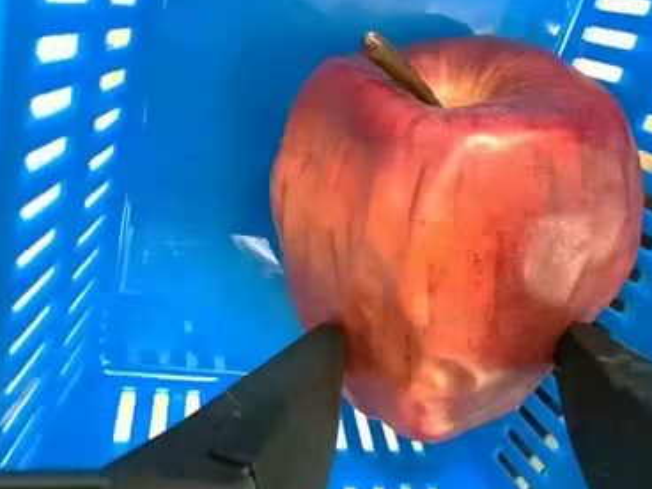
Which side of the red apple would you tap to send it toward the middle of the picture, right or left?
Right
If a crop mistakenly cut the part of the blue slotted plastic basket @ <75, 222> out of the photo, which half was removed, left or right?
Left
